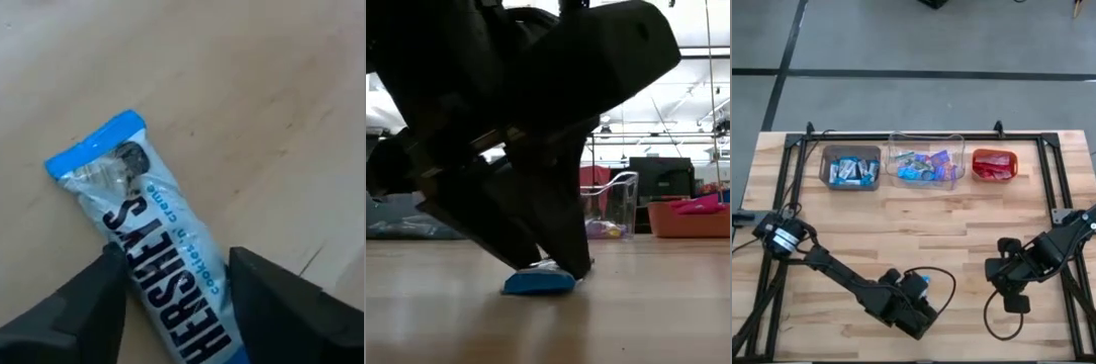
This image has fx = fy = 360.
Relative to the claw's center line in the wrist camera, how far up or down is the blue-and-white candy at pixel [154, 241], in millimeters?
Up by 11mm.
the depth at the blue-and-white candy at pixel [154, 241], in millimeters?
98mm.
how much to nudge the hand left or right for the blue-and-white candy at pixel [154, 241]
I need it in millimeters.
Left by 8mm.
